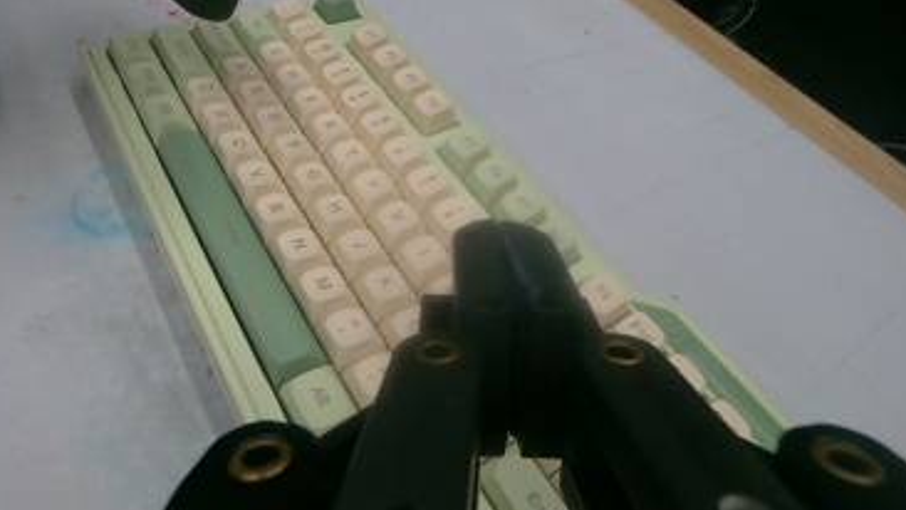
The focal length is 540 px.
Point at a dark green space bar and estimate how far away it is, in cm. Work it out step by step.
Position in the image: (283, 340)
Endpoints: (213, 266), (261, 240)
Size in pixels = sqrt((261 - 213)**2 + (266 - 240)**2) = 55 px
True size ~ 1.8 cm
Distance = focal length * true size / size in pixels = 540 * 1.8 / 55 = 17.7 cm
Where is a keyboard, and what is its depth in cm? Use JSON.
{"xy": [315, 162], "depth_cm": 21.7}
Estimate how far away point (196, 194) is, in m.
0.197
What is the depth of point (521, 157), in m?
0.292
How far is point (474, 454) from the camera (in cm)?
6.0
